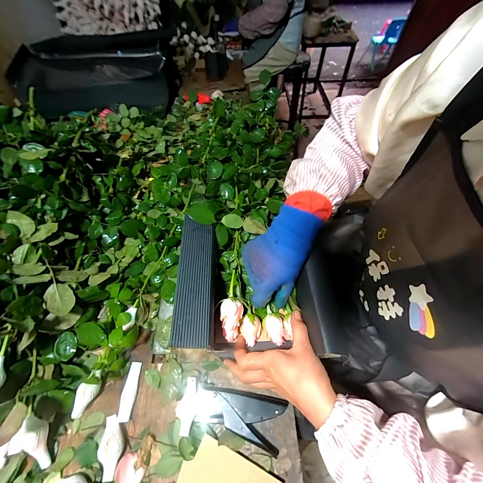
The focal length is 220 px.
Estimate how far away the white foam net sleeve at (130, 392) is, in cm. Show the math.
Endpoints: (137, 361), (122, 423)
Physical size: about 11.5 cm
Apparent size = sqrt((137 - 122)^2 + (423 - 361)^2) = 64 px
Depth = focal length * physical size / apparent size = 220 * 11.5 / 64 = 39.5 cm
